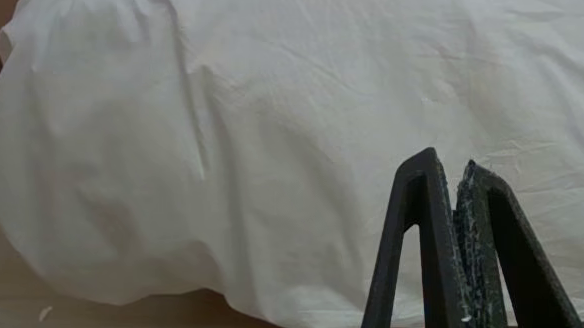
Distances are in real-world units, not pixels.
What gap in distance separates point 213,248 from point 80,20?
28.1cm

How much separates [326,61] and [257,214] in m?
0.18

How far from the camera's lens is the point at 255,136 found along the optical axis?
0.71m

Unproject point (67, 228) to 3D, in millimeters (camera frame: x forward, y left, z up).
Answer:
(851, 269, -81)

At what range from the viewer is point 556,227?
687mm

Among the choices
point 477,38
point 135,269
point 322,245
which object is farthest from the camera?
point 135,269

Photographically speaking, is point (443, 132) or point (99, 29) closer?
point (443, 132)

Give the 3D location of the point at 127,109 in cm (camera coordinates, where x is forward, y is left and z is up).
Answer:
(74.9, 17.3, 5.7)

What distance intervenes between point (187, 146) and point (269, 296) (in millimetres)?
197

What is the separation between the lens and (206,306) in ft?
3.57

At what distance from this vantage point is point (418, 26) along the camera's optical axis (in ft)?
2.21

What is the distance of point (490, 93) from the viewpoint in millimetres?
666

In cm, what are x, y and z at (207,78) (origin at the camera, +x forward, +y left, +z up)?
(71.1, 8.4, 8.8)

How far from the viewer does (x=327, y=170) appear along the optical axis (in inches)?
27.51

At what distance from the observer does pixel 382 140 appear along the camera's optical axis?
68.7 centimetres

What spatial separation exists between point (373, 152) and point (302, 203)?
0.321 feet

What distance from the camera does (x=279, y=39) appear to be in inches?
27.58

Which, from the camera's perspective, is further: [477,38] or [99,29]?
[99,29]

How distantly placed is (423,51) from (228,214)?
28.4 cm

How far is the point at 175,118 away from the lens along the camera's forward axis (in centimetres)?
73.8

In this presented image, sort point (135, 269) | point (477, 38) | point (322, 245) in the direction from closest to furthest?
point (477, 38)
point (322, 245)
point (135, 269)

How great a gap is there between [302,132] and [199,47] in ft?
0.45

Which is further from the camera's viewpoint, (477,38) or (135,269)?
(135,269)
